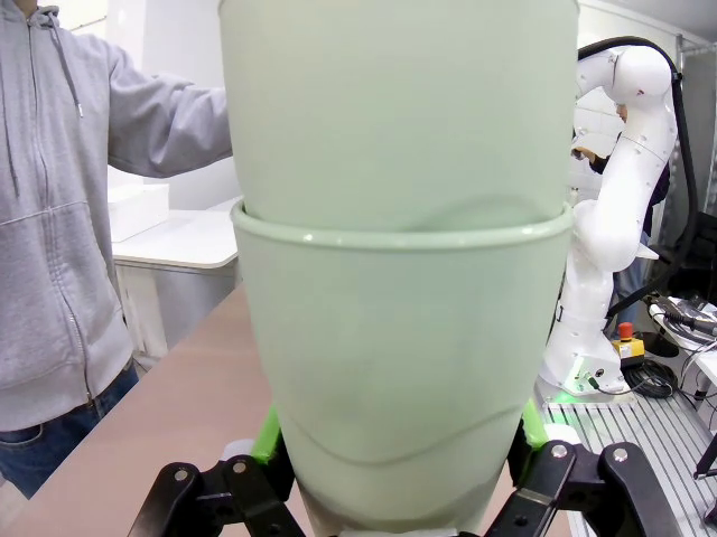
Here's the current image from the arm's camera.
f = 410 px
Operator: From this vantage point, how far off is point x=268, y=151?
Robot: About 63 millimetres
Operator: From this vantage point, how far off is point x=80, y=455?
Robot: About 391 millimetres
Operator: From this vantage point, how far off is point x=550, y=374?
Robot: About 821 millimetres
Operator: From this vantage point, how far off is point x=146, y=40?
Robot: About 1604 millimetres
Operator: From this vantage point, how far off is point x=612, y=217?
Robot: About 646 millimetres
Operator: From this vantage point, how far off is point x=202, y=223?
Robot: About 1479 millimetres
